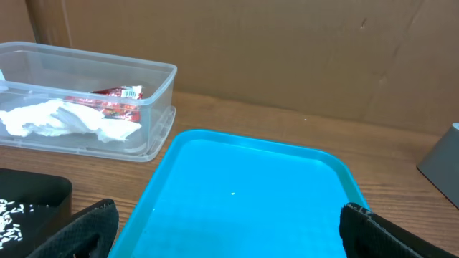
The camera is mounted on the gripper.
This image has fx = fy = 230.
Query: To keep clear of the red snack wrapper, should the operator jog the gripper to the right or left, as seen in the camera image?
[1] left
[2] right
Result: [2] right
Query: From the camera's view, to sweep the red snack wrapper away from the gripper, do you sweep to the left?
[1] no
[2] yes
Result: [2] yes
